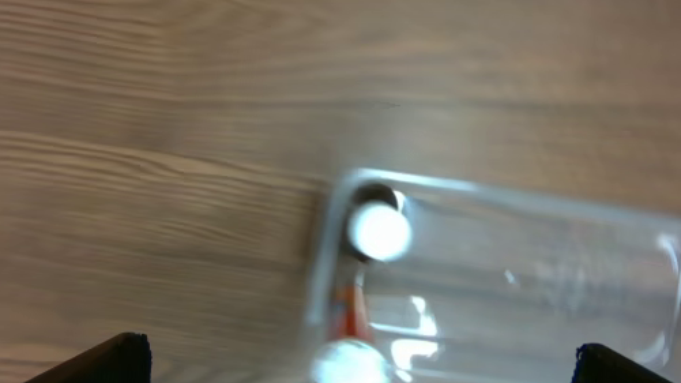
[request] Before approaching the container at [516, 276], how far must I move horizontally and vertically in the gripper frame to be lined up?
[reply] right by 12.9 cm and down by 14.1 cm
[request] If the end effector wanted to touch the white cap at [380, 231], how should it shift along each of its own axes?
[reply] right by 1.2 cm, down by 4.5 cm and forward by 13.5 cm
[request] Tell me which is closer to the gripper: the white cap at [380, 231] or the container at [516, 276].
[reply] white cap
